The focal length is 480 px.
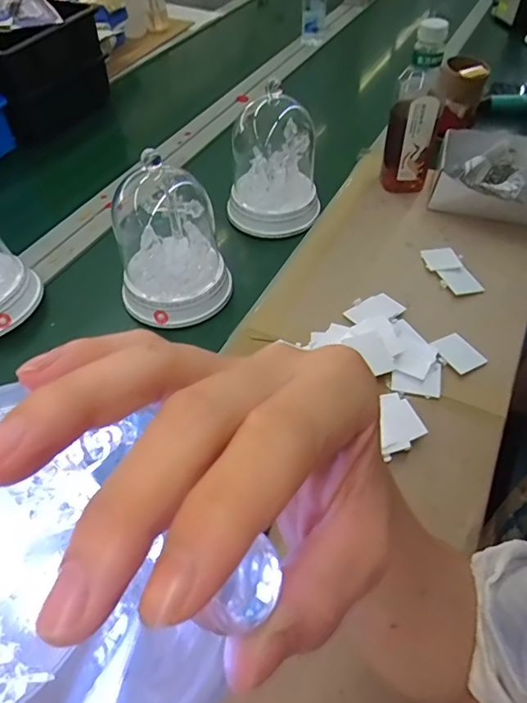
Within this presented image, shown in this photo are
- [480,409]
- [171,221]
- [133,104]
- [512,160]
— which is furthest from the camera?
[133,104]

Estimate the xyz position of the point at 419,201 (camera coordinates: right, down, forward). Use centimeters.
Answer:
(25.8, -24.9, 79.5)

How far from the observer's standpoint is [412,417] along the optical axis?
20.62 inches

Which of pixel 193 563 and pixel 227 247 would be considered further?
pixel 227 247

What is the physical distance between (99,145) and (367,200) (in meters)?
0.706

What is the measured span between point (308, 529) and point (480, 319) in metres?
0.558

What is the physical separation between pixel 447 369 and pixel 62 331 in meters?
0.516

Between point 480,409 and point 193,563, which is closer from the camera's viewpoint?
point 193,563

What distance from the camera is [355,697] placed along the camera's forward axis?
377 millimetres

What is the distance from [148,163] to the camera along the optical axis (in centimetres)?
54.4

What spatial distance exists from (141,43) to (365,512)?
5.408 feet

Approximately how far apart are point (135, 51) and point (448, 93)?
0.965 meters

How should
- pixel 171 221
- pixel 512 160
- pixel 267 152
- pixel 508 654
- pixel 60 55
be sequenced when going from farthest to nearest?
pixel 60 55 > pixel 512 160 > pixel 267 152 > pixel 171 221 > pixel 508 654

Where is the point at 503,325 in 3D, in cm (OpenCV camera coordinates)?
(30.7, -3.3, 61.3)

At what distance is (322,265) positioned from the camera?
29.27 inches

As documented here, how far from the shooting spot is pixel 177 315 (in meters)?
0.643

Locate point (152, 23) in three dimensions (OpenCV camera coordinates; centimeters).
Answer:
(-32.6, -96.3, 140.9)

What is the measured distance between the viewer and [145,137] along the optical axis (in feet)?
5.049

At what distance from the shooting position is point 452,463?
0.503m

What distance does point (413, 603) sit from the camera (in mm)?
263

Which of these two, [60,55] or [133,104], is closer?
[60,55]

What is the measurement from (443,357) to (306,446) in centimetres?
51.1

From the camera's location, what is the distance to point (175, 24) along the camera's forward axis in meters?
1.443
